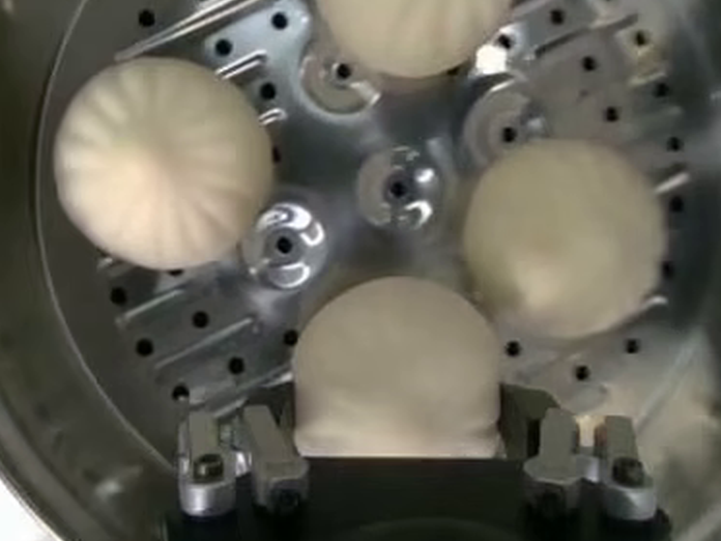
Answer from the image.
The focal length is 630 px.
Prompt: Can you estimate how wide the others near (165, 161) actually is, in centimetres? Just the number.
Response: 7.1

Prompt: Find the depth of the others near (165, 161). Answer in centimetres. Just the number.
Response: 20.8

